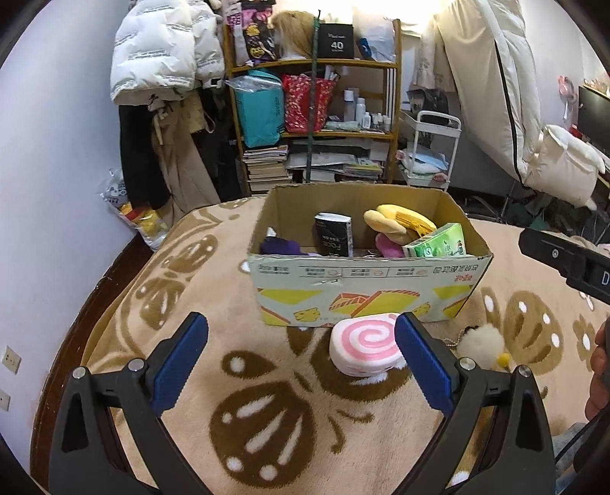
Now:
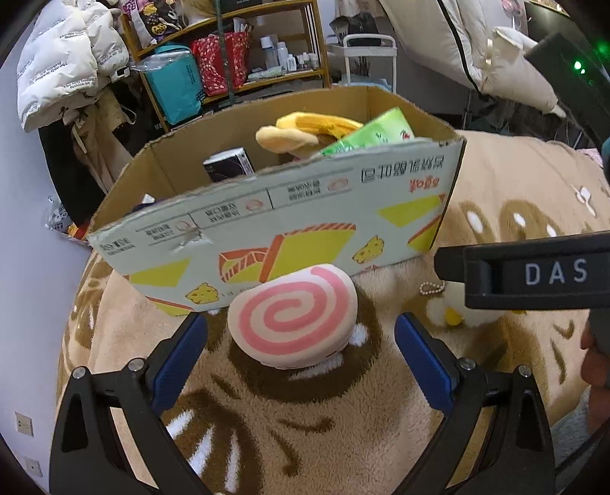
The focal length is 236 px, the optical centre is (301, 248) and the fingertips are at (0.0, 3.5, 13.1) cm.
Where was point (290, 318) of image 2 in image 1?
[374, 340]
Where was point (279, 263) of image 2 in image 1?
[369, 307]
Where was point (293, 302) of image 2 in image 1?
[377, 331]
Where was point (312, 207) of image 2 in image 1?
[404, 280]
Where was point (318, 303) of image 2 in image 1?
[390, 335]
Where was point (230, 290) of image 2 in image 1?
[328, 316]
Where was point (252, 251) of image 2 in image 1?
[360, 296]
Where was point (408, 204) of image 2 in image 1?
[451, 287]
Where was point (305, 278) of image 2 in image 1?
[385, 319]
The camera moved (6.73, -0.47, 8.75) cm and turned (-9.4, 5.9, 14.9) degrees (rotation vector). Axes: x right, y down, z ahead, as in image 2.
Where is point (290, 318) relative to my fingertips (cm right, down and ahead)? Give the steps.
Match in image 1: (374, 340)
Lens distortion: too large to triangulate
Depth by eye ≈ 12.7 cm
Right of the camera = (x - centre x) * depth / focal length = (290 - 301) * 12.7 / 236 = -0.6 cm
Down from the camera = (y - centre y) * depth / focal length = (318 - 248) * 12.7 / 236 = 3.8 cm
Offset = (right, down, depth) - fingertips = (-0.6, 3.8, 12.7) - (0.0, 3.5, 13.1) = (-0.6, 0.3, -0.4) cm
Would the fingertips close on that exact spot? yes
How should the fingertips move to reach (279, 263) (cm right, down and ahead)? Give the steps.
Match in image 1: (369, 307)
Lens distortion: too large to triangulate
Depth by eye ≈ 15.1 cm
Right of the camera = (x - centre x) * depth / focal length = (279 - 301) * 15.1 / 236 = -1.4 cm
Down from the camera = (y - centre y) * depth / focal length = (263 - 248) * 15.1 / 236 = 1.0 cm
Offset = (right, down, depth) - fingertips = (-1.4, 1.0, 15.1) - (0.0, 3.5, 13.1) = (-1.4, -2.5, 2.0) cm
Would the fingertips close on that exact spot? no
